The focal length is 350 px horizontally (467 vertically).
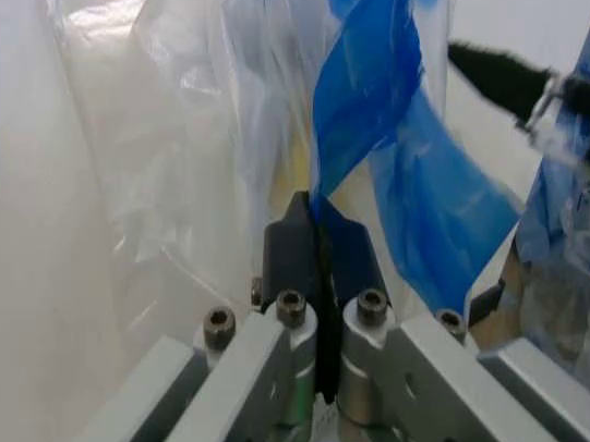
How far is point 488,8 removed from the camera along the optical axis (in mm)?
390

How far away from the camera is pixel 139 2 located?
0.197 metres

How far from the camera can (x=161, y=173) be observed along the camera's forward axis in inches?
9.03

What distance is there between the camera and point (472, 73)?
0.206 meters

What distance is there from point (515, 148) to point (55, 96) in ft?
1.923

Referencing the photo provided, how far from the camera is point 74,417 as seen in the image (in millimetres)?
314

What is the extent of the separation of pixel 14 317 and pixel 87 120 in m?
0.134

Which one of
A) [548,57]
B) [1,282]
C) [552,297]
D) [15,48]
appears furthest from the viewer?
[552,297]

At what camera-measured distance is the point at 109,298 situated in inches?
11.20

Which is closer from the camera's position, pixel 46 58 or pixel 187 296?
pixel 46 58

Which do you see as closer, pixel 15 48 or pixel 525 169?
pixel 15 48

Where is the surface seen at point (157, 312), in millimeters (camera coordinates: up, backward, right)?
(-52, -261, -103)

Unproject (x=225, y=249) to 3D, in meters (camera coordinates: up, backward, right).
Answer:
(-0.015, -0.251, -0.050)

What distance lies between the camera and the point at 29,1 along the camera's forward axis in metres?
0.191

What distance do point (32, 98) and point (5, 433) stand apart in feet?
0.728

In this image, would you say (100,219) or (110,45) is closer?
(110,45)

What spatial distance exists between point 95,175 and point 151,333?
98 mm

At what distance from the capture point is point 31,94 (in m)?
0.208

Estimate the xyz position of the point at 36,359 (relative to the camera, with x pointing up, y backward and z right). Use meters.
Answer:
(-0.084, -0.275, -0.209)

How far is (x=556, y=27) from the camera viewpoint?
18.85 inches

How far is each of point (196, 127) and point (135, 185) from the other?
0.051m

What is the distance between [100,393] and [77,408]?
0.85 inches

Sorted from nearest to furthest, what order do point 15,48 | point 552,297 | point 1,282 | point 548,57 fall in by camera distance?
1. point 15,48
2. point 1,282
3. point 548,57
4. point 552,297
